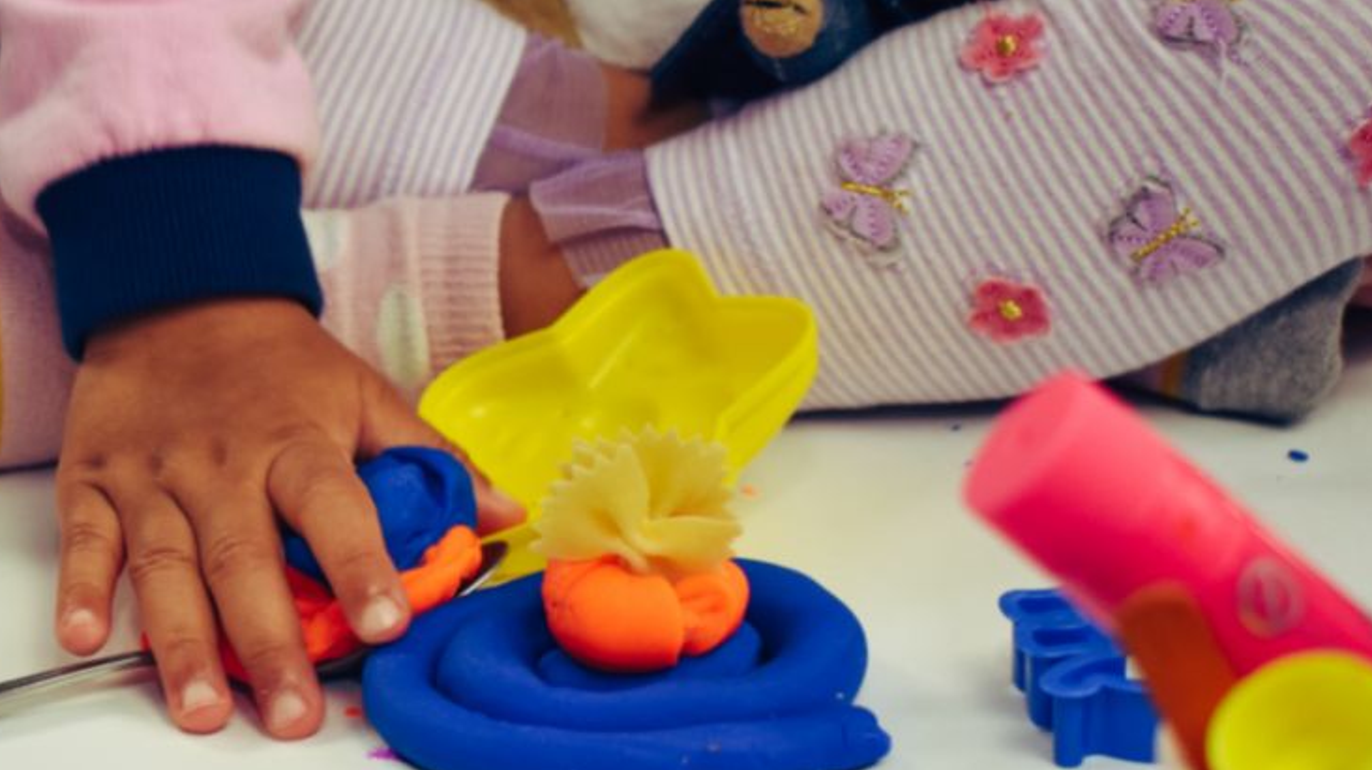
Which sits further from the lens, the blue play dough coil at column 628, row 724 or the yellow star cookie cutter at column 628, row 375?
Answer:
That would be the yellow star cookie cutter.
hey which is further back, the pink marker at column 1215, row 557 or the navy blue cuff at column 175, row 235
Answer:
The navy blue cuff sits farther back.
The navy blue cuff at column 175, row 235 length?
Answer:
My estimate is 5.1 centimetres.
